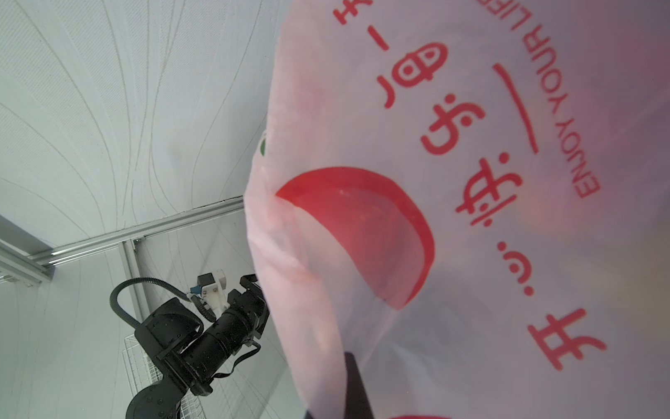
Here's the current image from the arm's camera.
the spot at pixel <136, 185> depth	64.1 cm.
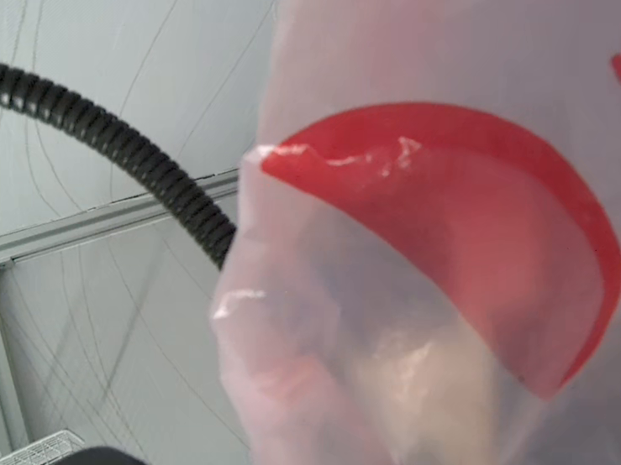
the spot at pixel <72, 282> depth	88.7 cm.
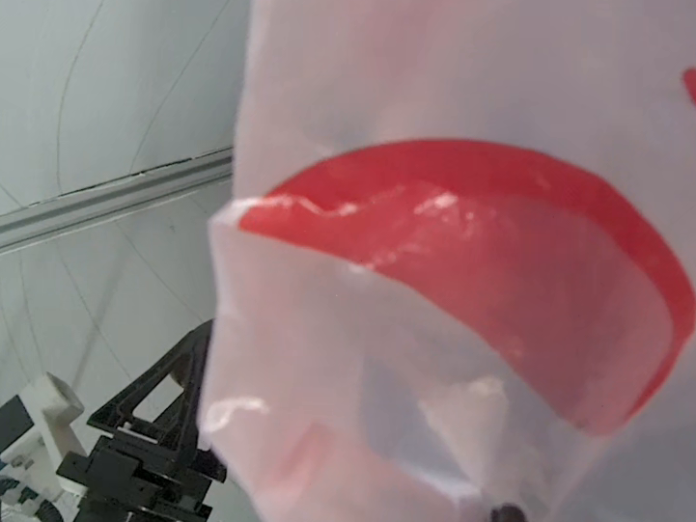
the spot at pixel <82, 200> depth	87.7 cm.
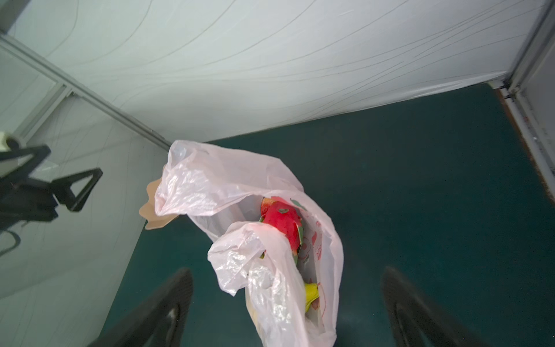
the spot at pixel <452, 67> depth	44.7 cm.
